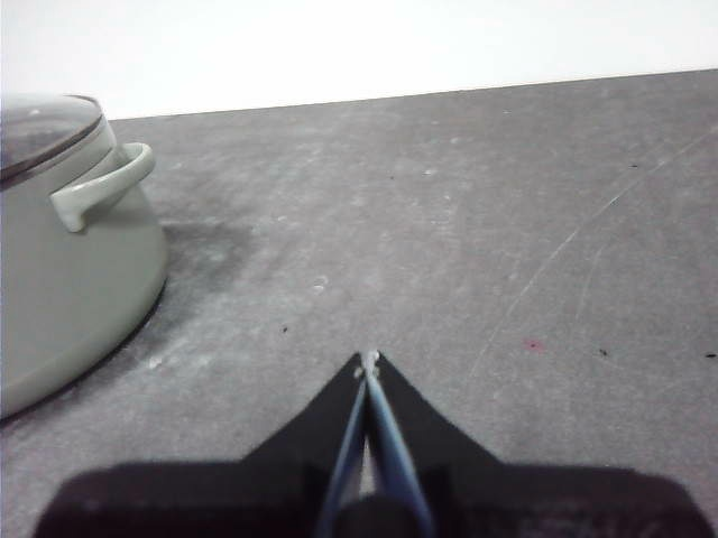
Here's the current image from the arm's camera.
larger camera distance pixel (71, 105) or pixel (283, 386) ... pixel (71, 105)
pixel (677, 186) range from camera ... 417mm
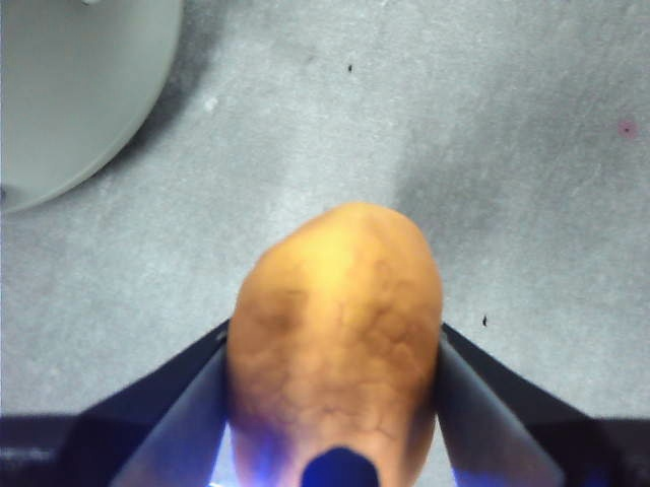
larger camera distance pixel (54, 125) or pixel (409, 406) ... pixel (54, 125)
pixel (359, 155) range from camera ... 270mm
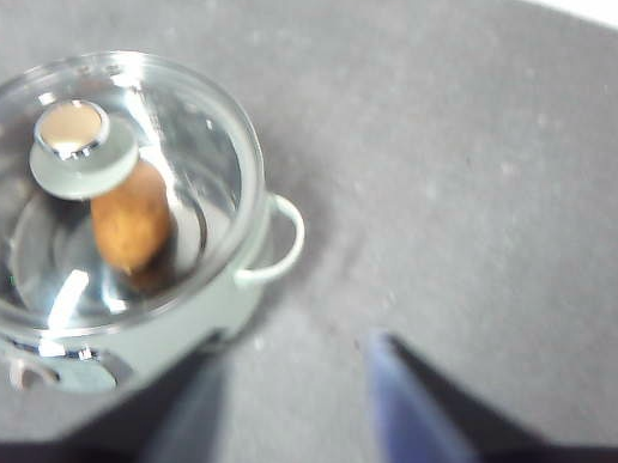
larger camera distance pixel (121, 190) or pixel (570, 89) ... pixel (570, 89)
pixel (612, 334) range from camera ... 485mm
